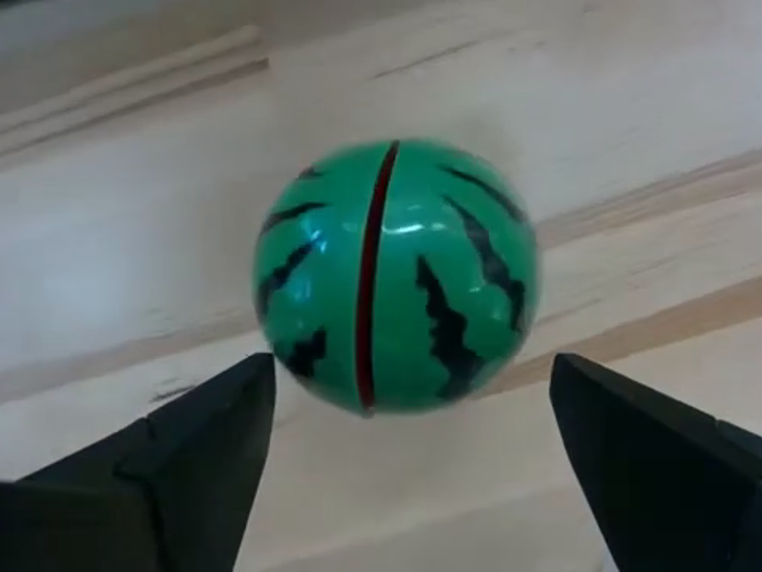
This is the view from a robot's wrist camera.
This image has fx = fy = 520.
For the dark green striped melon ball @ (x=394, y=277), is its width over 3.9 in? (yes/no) No.
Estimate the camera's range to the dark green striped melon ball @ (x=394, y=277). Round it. 9 cm.
